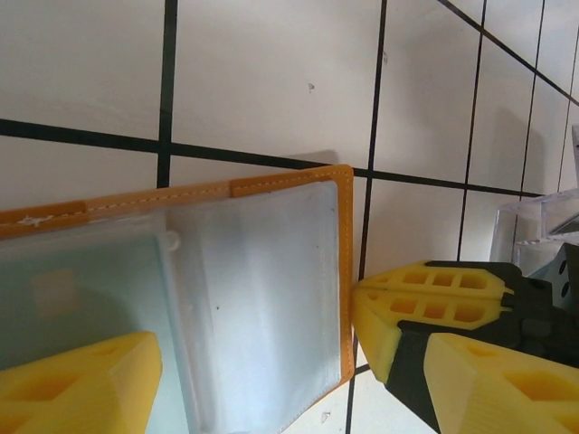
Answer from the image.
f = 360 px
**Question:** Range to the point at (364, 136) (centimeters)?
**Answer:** approximately 16.6 centimeters

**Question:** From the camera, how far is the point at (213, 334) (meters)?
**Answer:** approximately 0.117 meters

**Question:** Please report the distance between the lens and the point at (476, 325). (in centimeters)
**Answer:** approximately 12.6 centimeters

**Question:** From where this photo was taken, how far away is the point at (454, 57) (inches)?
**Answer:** approximately 8.2 inches

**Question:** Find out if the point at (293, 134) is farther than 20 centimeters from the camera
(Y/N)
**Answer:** N

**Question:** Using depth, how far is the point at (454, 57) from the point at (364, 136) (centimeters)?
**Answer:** approximately 9.5 centimeters

